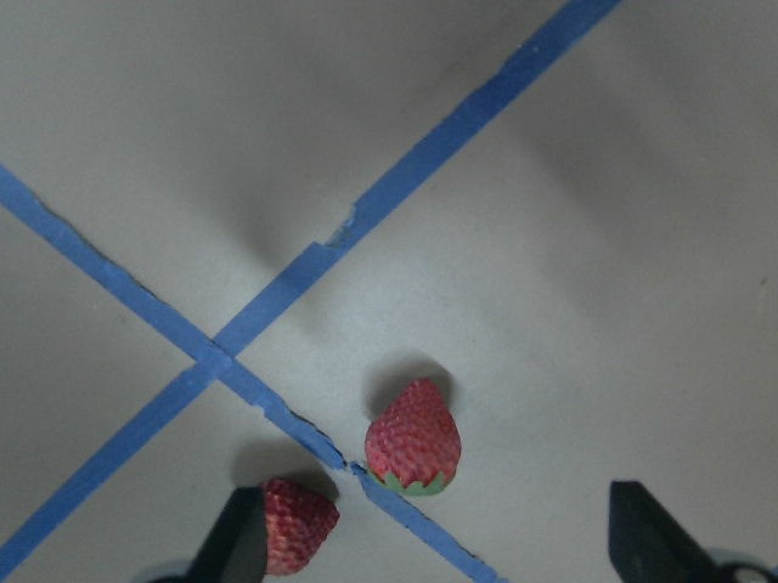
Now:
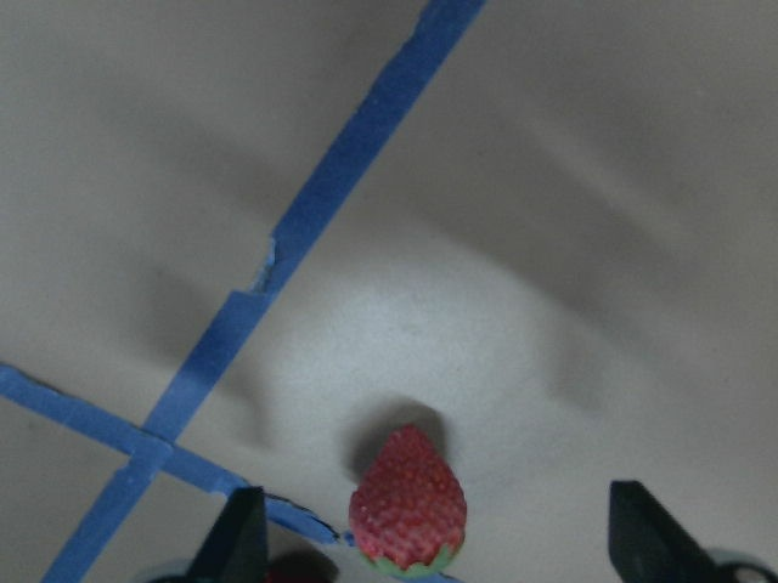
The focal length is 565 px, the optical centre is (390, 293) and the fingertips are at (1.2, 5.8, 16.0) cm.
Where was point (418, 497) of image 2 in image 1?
[427, 431]
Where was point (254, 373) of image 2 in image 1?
[313, 312]
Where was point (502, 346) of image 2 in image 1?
[513, 328]
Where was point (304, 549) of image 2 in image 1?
[315, 469]
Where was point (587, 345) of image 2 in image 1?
[585, 335]
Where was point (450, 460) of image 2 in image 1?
[453, 413]
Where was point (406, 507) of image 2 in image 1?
[416, 437]
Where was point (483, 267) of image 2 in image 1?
[512, 259]
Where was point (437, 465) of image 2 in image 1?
[443, 412]
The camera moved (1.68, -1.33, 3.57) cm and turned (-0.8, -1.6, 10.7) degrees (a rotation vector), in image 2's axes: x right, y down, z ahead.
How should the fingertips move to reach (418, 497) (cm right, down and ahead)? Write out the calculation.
Match in image 1: (427, 431)
Lens distortion: small
Without the rotation = (427, 431) rotated by (0.8, 1.6, -10.7) degrees = (467, 412)
Shift in y = 412 - 497 = -85 px
Pixels from centre = 412 - 293 = 119 px
Depth = (focal length · move down - pixels from centre · move ahead) / shift = (565 · (-1.33) - 119 · 3.57) / (-85) = (-751.45 - 424.83) / (-85) = -1176.28 / (-85) = 13.8 cm
Right of the camera = (x - centre x) · depth / focal length = (418 - 390) · 13.8 / 565 = 0.7 cm
Down from the camera = (y - centre y) · depth / focal length = (497 - 293) · 13.8 / 565 = 5.0 cm
Offset = (right, down, depth) - fingertips = (0.7, 5.0, 13.8) - (1.2, 5.8, 16.0) = (-0.5, -0.8, -2.2) cm
Would the fingertips close on that exact spot? yes
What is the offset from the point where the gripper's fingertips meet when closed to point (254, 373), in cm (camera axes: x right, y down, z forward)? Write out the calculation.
Match in image 1: (313, 312)
Lens distortion: small
Without the rotation = (313, 312) rotated by (0.8, 1.6, -10.7) degrees = (333, 317)
Shift in x = 333 - 254 = 79 px
Pixels from centre = 333 - 390 = -57 px
Depth = (focal length · move right - pixels from centre · move ahead) / shift = (565 · 1.68 - (-57) · 3.57) / 79 = (949.2 - (-203.49)) / 79 = 1152.69 / 79 = 14.6 cm
Right of the camera = (x - centre x) · depth / focal length = (254 - 390) · 14.6 / 565 = -3.5 cm
Down from the camera = (y - centre y) · depth / focal length = (373 - 293) · 14.6 / 565 = 2.1 cm
Offset = (right, down, depth) - fingertips = (-3.5, 2.1, 14.6) - (1.2, 5.8, 16.0) = (-4.7, -3.7, -1.4) cm
Would the fingertips close on that exact spot? no
